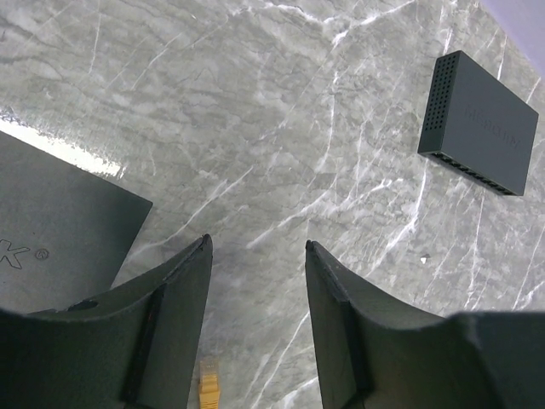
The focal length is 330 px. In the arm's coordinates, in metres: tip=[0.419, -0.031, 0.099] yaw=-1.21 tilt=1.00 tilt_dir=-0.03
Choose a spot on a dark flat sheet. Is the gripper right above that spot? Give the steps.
Dark flat sheet: at (51, 229)
Where the gripper would land: (199, 233)
Offset right in the picture ≈ -0.081 m
Offset up in the picture ≈ 0.006 m
Picture right, in the arm's axes = (cos(yaw), sin(yaw)) = (cos(-1.21), sin(-1.21)) = (0.353, -0.936)
Picture up, in the arm's axes = (-sin(yaw), cos(yaw)) = (0.936, 0.353)
Move = offset right × picture right + offset up × picture up = -0.081 × (0.353, -0.936) + 0.006 × (0.936, 0.353) = (-0.023, 0.078) m
Target = tip + move = (0.419, -0.031) + (-0.023, 0.078) = (0.396, 0.047) m
Length of the move = √((-0.023)² + 0.078²) = 0.081 m
Lined up (within 0.02 m)? 0.081 ≥ 0.02, so no
